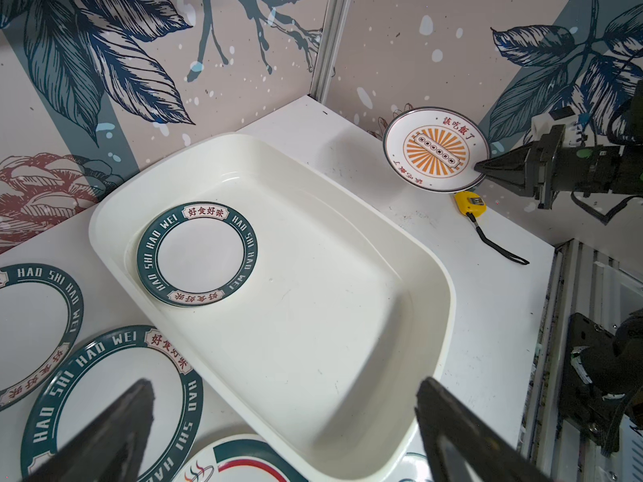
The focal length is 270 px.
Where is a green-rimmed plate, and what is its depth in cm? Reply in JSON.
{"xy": [196, 253], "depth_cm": 43.1}
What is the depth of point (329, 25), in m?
0.702
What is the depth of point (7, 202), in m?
0.391
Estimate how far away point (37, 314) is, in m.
0.358
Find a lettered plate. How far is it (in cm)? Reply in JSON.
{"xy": [132, 354], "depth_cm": 34.7}
